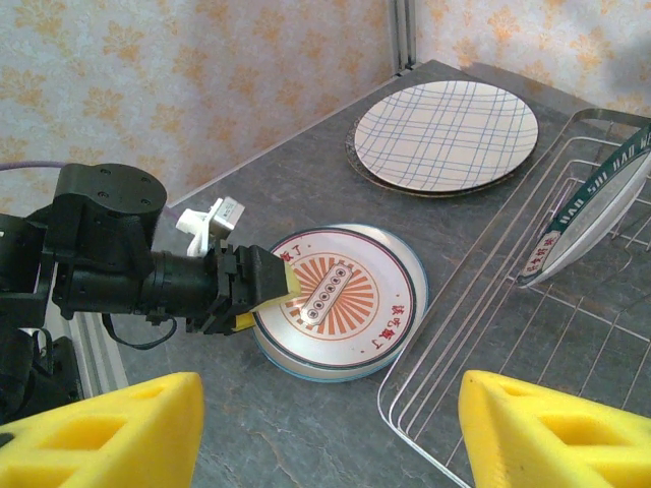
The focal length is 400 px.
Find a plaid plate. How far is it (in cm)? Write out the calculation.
Position in the image: (449, 136)
Edge pixels: (347, 149), (537, 128)
Size in pixels = sqrt((537 - 347)^2 + (149 - 128)^2) = 191 px
Actual size: about 26.2 cm
Depth = focal length * actual size / size in pixels = 400 * 26.2 / 191 = 54.9 cm
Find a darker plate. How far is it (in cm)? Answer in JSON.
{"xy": [381, 181], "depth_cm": 54.0}
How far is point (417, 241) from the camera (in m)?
0.498
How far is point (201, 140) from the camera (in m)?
0.686
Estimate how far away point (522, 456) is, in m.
0.066
